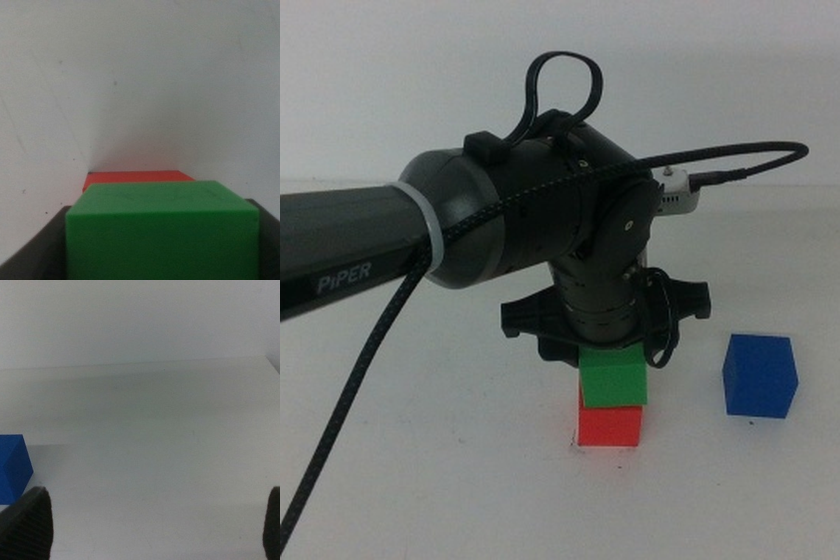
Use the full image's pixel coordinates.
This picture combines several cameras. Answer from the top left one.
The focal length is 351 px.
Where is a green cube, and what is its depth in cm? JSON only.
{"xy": [162, 229], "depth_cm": 9.0}
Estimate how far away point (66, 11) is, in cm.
17.9
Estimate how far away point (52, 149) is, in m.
0.181
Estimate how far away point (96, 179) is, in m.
0.180
